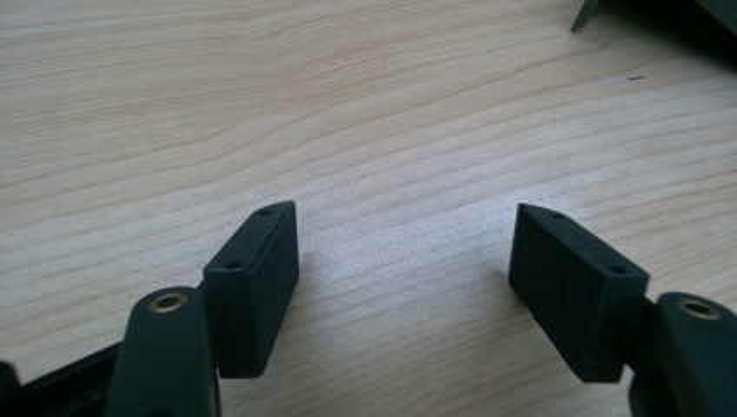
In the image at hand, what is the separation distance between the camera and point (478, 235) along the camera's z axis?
11.6 cm

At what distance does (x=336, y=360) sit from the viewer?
3.85 inches

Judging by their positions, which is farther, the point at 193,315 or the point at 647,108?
the point at 647,108

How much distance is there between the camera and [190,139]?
0.133 m

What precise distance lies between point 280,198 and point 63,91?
101 millimetres

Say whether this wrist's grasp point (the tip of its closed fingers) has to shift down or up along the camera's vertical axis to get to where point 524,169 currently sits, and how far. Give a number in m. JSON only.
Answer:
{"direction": "up", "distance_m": 0.021}

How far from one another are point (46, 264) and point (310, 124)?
9.2 cm

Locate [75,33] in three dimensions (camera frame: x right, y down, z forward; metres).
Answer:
(-0.126, -0.075, 0.161)

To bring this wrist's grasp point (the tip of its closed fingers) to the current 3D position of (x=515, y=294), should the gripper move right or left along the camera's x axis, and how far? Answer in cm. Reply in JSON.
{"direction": "right", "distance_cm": 3.2}

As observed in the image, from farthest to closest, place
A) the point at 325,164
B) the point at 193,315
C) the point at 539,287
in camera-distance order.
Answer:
1. the point at 325,164
2. the point at 539,287
3. the point at 193,315

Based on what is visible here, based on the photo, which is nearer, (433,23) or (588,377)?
(588,377)

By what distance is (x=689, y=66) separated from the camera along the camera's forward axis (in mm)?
153

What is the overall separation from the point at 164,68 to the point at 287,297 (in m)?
0.119

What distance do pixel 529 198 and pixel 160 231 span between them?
11.7cm

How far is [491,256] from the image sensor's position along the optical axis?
0.370 feet

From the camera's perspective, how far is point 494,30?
0.164 meters

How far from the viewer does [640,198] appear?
0.123 m

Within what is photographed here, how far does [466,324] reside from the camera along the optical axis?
103mm

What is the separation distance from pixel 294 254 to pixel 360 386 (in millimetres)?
37

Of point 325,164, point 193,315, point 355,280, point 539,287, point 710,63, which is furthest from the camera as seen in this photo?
point 710,63

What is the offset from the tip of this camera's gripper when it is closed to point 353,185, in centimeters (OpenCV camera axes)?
(-1.5, -1.5, 1.1)

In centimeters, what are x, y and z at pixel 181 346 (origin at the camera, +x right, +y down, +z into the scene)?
(-2.7, 2.0, 5.5)

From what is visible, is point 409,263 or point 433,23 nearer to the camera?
point 409,263

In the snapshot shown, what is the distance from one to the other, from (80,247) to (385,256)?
92mm

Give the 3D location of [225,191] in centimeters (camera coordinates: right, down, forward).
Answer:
(-4.7, -0.6, 12.3)

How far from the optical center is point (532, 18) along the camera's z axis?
16.9cm

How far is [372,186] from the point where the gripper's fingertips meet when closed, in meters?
0.020
